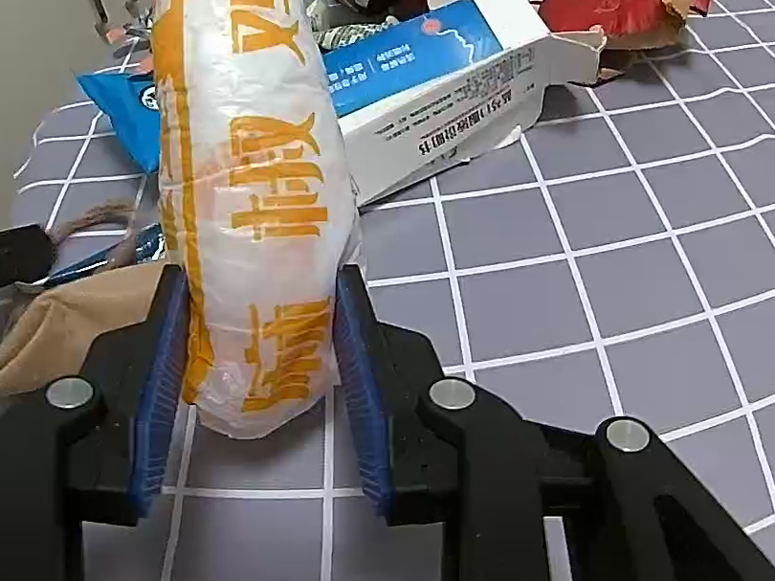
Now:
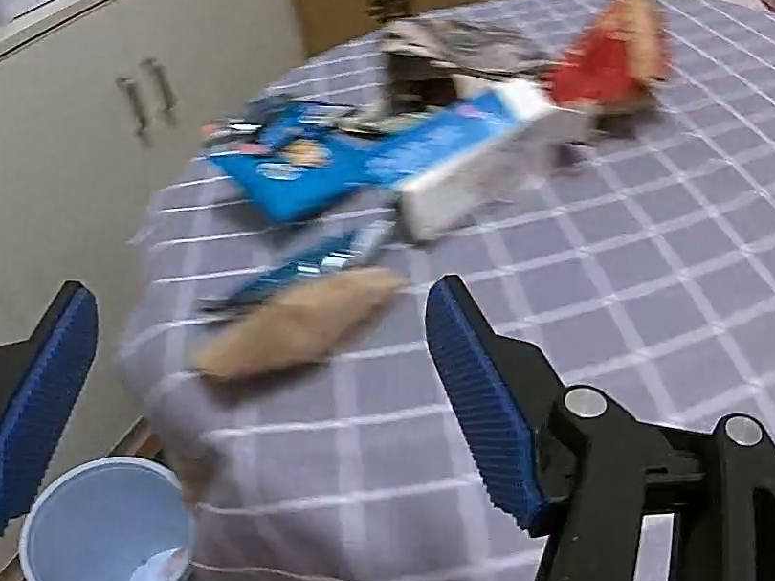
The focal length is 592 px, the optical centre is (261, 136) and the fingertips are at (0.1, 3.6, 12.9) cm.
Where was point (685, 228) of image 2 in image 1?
[713, 227]
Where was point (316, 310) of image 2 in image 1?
[113, 304]
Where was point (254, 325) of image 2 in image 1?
[29, 319]
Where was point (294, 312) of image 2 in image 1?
[79, 304]
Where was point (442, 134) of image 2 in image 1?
[395, 57]
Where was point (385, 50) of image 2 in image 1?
out of view
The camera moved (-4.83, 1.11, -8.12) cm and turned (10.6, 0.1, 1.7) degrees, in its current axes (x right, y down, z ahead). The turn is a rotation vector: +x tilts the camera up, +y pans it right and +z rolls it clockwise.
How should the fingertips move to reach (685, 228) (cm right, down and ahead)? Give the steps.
Match in image 1: (713, 227)
Lens distortion: noticeable, but triangulation still works here
Corrected for the turn = (713, 227) rotated by (-10.6, -0.1, -1.7) degrees = (736, 329)
Shift in y = 329 - 228 = 101 px
Pixels from centre = 329 - 136 = 193 px
Depth = (focal length * move down - pixels from centre * move ahead) / shift = (592 * 1.11 - 193 * (-8.12)) / 101 = (657.12 - (-1567.16)) / 101 = 2224.28 / 101 = 22.0 cm
Right of the camera ≈ 19.7 cm
Down from the camera ≈ 4.3 cm
From the fingertips = (right, down, depth) - fingertips = (19.7, 4.3, 22.0) - (0.1, 3.6, 12.9) = (19.6, 0.7, 9.1) cm
Between the fingers? no
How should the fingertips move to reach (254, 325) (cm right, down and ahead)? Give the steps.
Match in image 1: (29, 319)
Lens distortion: noticeable, but triangulation still works here
Corrected for the turn = (29, 319) rotated by (-10.6, -0.1, -1.7) degrees = (17, 456)
Shift in x = 17 - 254 = -237 px
Pixels from centre = 17 - 261 = -244 px
Depth = (focal length * move right - pixels from centre * move ahead) / shift = (592 * (-4.83) - (-244) * (-8.12)) / (-237) = (-2859.36 - 1981.28) / (-237) = -4840.64 / (-237) = 20.4 cm
Right of the camera ≈ -0.3 cm
Down from the camera ≈ 6.8 cm
From the fingertips = (right, down, depth) - fingertips = (-0.3, 6.8, 20.4) - (0.1, 3.6, 12.9) = (-0.4, 3.2, 7.5) cm
Between the fingers? no
